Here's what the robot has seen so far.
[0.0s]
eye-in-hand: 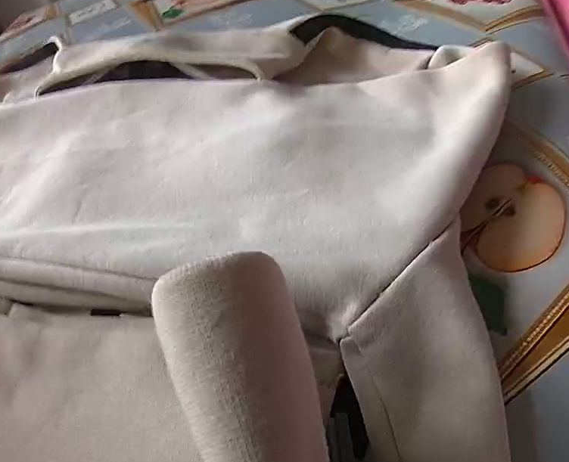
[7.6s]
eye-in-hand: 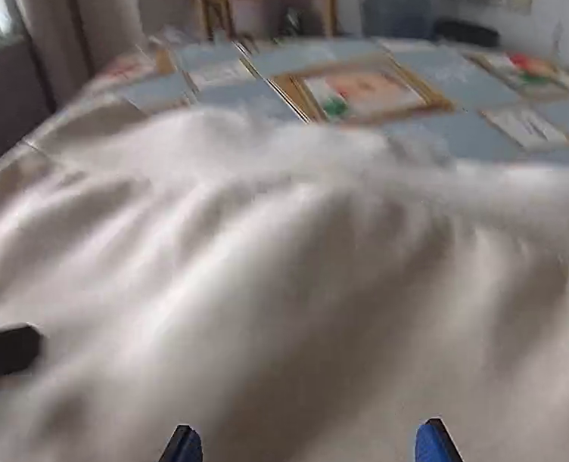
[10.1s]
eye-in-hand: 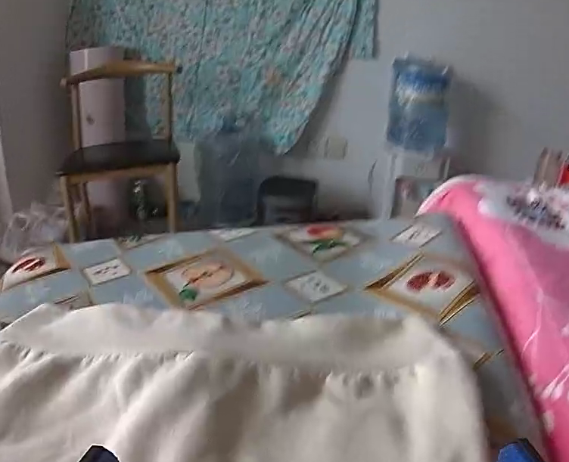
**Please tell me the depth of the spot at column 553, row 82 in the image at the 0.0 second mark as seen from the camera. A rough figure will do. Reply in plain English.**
Measured from the camera, the spot at column 553, row 82 in the image at the 0.0 second mark is 11 inches away.

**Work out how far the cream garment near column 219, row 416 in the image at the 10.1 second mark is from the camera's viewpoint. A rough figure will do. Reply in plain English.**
The distance between the camera and the cream garment near column 219, row 416 in the image at the 10.1 second mark comes out to 13 inches.

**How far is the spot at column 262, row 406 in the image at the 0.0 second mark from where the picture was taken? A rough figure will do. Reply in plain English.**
Along the camera's viewing axis, the spot at column 262, row 406 in the image at the 0.0 second mark is 3 inches out.

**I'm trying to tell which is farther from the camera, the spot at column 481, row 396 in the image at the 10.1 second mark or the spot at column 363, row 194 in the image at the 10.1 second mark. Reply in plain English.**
Between the spot at column 481, row 396 in the image at the 10.1 second mark and the spot at column 363, row 194 in the image at the 10.1 second mark, the object deeper in the scene is the spot at column 363, row 194 in the image at the 10.1 second mark.

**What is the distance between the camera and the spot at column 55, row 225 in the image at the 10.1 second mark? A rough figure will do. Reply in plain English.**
The spot at column 55, row 225 in the image at the 10.1 second mark lies at roughly 64 inches from the camera.

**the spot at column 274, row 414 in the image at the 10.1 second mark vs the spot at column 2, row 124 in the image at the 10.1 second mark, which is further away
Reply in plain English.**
Between the spot at column 274, row 414 in the image at the 10.1 second mark and the spot at column 2, row 124 in the image at the 10.1 second mark, the more distant from the lens is the spot at column 2, row 124 in the image at the 10.1 second mark.

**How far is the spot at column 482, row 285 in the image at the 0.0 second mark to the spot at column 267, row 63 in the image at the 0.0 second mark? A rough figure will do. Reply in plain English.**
The spot at column 482, row 285 in the image at the 0.0 second mark and the spot at column 267, row 63 in the image at the 0.0 second mark sit about 7 inches from each other.

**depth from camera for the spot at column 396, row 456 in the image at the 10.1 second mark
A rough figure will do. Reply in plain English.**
The camera depth at the spot at column 396, row 456 in the image at the 10.1 second mark is 12 inches.

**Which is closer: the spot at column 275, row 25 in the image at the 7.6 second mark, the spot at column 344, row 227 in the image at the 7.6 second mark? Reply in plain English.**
Of the spot at column 275, row 25 in the image at the 7.6 second mark and the spot at column 344, row 227 in the image at the 7.6 second mark, the lower depth value goes to the spot at column 344, row 227 in the image at the 7.6 second mark.

